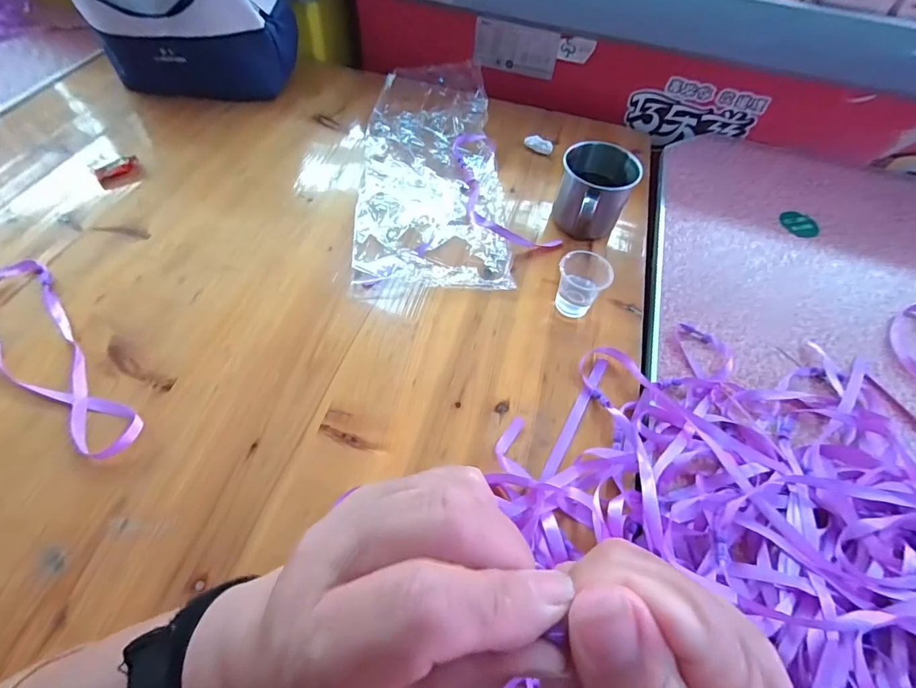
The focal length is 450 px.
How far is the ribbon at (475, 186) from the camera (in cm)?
55.5
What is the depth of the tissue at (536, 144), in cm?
62.5
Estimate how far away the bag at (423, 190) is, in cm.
56.2
